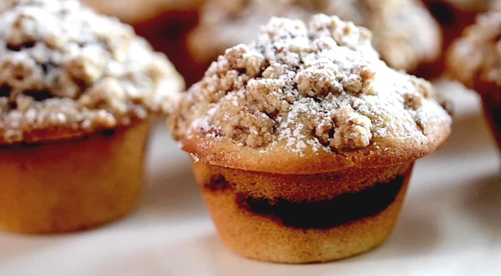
the muffin @ 306,140 range from camera	24.8 cm
range to the surface at 247,232	27.3 cm
distance from camera to the surface at 385,232	27.7 cm
